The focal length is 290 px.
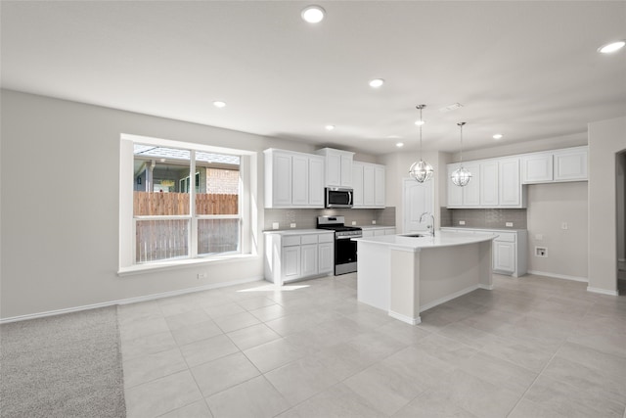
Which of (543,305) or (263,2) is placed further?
(543,305)

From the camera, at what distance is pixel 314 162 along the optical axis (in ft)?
19.1

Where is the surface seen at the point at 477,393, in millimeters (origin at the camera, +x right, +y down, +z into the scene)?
(1186, 1323, 2076)

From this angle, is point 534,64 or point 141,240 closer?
point 534,64

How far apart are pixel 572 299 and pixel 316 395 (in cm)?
431

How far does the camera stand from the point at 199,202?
16.5 feet

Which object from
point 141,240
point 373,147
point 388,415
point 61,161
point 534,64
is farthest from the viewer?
point 373,147

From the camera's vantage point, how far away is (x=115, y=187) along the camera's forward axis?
156 inches

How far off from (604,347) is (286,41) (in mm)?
4032

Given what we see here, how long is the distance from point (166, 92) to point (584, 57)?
4.26 meters

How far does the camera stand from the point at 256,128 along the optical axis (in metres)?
4.95

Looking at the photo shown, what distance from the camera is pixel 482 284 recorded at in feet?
15.6

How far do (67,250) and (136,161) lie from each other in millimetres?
1538

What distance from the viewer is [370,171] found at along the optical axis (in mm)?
7012

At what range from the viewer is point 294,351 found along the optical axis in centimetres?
267

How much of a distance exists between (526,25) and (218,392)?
355 centimetres

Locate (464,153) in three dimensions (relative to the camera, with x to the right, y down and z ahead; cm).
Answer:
(364, -134, 695)

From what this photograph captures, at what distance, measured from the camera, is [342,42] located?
7.88 ft

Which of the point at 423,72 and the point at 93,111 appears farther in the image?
the point at 93,111

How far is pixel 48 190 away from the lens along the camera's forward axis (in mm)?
3531

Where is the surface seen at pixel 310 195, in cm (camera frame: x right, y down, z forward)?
(-5, -27, 575)

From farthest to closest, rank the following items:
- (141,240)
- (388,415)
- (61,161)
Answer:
(141,240) → (61,161) → (388,415)

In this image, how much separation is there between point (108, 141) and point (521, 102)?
18.0 feet
